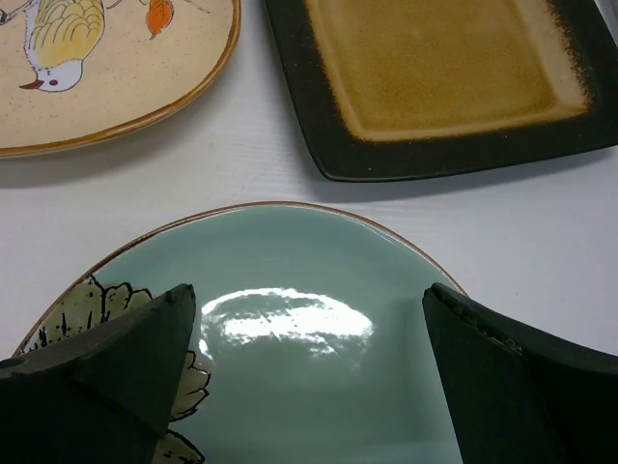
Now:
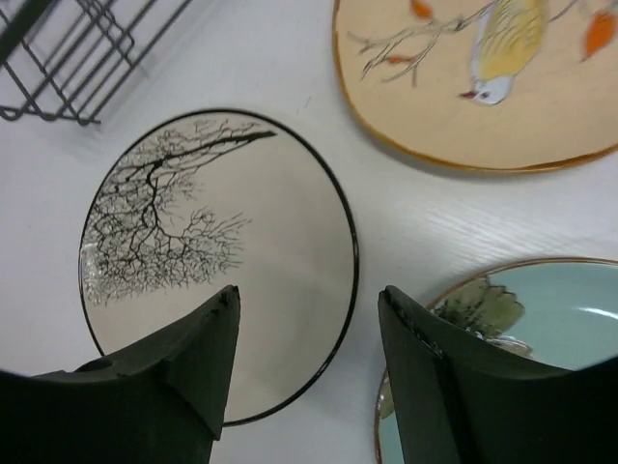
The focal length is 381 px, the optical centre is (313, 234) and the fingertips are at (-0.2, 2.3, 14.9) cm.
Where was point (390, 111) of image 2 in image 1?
out of view
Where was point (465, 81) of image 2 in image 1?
[24, 72]
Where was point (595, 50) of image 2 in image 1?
[159, 29]
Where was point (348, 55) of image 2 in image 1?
out of view
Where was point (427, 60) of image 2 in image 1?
out of view
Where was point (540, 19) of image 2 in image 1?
[97, 7]
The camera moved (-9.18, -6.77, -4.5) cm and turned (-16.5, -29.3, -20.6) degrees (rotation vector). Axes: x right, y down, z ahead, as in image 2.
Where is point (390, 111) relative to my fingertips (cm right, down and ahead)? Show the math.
Same point in image 1: out of view, so can't triangulate
Estimated depth ≈ 23.8 cm
Right of the camera = (x − centre x) × depth ÷ focal length = (390 − 313) × 23.8 ÷ 381 = 4.8 cm
Down from the camera = (y − centre y) × depth ÷ focal length = (111 − 234) × 23.8 ÷ 381 = -7.7 cm
Offset = (right, down, depth) − fingertips = (4.8, -7.7, 23.8) − (-0.2, 2.3, 14.9) = (5.0, -10.0, 8.9) cm
Between the fingers? no
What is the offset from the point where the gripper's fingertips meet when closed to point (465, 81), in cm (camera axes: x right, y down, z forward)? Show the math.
Same point in image 1: (24, 72)
Lens distortion: small
Without the rotation = (24, 72) rotated by (16.5, 29.3, 20.6) degrees = (319, -94)
Parallax in y = -94 − 81 = -175 px
Pixels from centre = -94 − 234 = -328 px
Depth = (focal length × move down − pixels from centre × move ahead) ÷ parallax = (381 × (-6.77) − (-328) × (-4.5)) ÷ (-175) = (-2579.37 − 1476) ÷ (-175) = -4055.37 ÷ (-175) = 23.2 cm
Right of the camera ≈ 9.4 cm
Down from the camera ≈ -9.4 cm
Offset = (right, down, depth) − fingertips = (9.4, -9.4, 23.2) − (-0.2, 2.3, 14.9) = (9.6, -11.7, 8.3) cm
Between the fingers? no
